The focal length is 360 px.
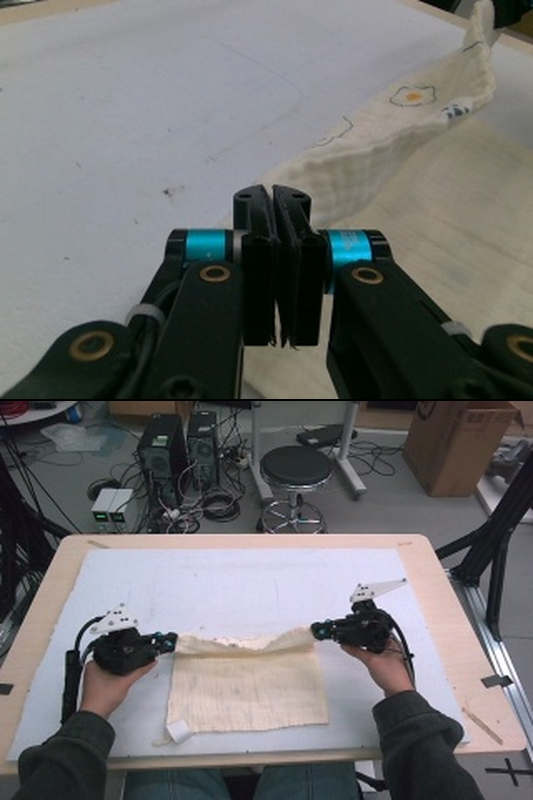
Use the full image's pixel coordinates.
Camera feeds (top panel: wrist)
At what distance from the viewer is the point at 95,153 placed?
8.60 inches

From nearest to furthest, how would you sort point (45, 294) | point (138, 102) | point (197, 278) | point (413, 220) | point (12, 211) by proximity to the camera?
point (197, 278) → point (45, 294) → point (12, 211) → point (413, 220) → point (138, 102)

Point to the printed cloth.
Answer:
(382, 150)

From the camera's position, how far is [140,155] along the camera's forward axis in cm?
22.5

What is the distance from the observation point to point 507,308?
206mm

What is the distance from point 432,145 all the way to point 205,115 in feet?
0.590

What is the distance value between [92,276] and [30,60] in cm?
21.0

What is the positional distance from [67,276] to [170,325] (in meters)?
0.132

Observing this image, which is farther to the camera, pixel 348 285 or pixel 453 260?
pixel 453 260

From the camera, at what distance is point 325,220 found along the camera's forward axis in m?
0.190

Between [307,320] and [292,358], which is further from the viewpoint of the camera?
[292,358]

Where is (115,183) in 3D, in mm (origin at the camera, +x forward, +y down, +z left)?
(206, -9, 89)

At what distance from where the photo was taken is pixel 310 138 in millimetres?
273

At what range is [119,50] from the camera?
1.003ft

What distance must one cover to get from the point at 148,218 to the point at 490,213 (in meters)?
0.223

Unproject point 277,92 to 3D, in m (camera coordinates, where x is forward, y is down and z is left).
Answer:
(0.307, -0.091, -0.009)

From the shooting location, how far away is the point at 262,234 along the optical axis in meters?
0.084

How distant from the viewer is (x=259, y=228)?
0.284ft
